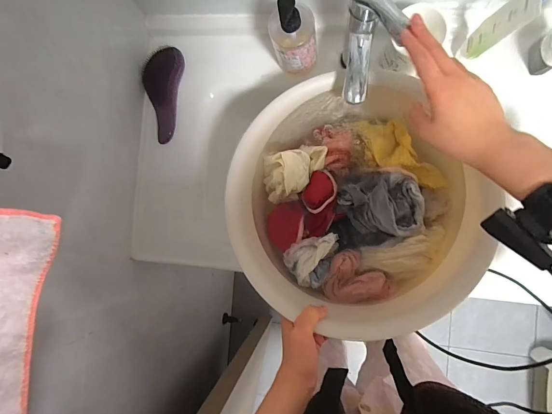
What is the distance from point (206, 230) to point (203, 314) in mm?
516

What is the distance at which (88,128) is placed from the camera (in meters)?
0.500

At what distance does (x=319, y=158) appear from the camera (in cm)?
51.3

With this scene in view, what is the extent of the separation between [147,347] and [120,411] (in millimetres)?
132

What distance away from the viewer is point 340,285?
510 mm

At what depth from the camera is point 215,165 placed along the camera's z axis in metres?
0.675

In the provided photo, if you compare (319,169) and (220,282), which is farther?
(220,282)

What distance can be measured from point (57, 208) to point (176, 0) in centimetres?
41.1

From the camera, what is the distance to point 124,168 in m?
0.602

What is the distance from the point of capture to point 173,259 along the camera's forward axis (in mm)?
649

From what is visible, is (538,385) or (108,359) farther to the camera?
(538,385)

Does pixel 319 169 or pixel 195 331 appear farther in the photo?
pixel 195 331

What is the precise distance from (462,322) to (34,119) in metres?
1.436

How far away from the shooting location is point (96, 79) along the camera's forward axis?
1.687ft

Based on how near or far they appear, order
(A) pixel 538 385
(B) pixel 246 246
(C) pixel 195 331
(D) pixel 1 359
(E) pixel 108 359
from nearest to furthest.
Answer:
(D) pixel 1 359 → (B) pixel 246 246 → (E) pixel 108 359 → (C) pixel 195 331 → (A) pixel 538 385

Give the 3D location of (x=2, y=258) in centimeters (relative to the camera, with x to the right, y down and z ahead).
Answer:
(-24.5, 4.7, 29.4)

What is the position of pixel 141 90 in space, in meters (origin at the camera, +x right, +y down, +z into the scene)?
(-0.257, -0.221, 0.624)

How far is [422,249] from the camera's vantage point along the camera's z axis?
1.568ft

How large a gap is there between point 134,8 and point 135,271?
0.493 meters

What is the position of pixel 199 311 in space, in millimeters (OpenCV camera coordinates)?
(-244, 335, 1045)

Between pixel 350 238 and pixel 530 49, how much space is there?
0.437 metres

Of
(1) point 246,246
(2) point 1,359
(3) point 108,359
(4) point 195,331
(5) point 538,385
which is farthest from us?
(5) point 538,385

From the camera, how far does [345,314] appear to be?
0.440m
